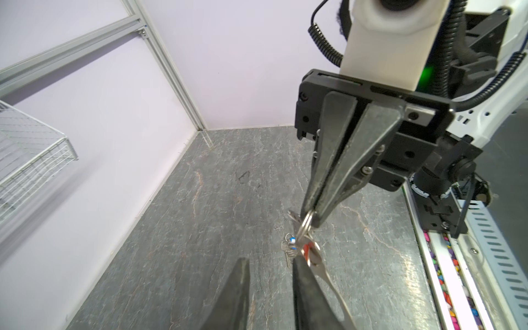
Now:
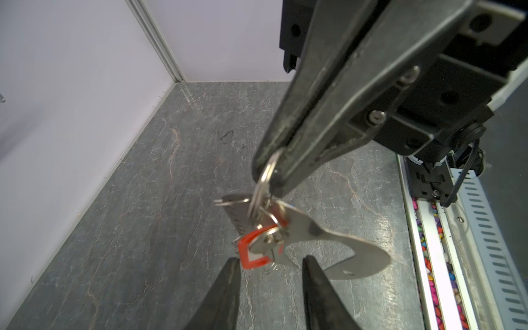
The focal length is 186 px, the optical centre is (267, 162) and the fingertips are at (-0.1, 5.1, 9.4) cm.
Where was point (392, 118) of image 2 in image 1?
[378, 168]
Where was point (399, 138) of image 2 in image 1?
[386, 180]
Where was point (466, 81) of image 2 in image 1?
[415, 145]
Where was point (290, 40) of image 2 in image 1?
[302, 123]
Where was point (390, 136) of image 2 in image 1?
[380, 179]
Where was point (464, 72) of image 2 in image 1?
[412, 140]
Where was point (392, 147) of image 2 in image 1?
[382, 186]
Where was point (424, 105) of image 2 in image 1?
[396, 158]
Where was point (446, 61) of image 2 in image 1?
[401, 135]
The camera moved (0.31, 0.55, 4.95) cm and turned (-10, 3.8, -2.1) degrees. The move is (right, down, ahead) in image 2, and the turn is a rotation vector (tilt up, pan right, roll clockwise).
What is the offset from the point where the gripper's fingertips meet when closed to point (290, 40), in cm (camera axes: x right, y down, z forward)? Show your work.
Match in image 1: (302, 123)
Lens distortion: small, but non-square pixels can throw off triangulation
Depth ~ 11.0 cm
Right of the camera ~ 1.4 cm
Down from the camera ~ -6.8 cm
Offset = (right, down, depth) - fingertips = (1.4, -6.8, 11.0) - (-0.1, 5.1, 9.4) = (1.5, -11.9, 1.6) cm
Would the fingertips close on that exact spot? no
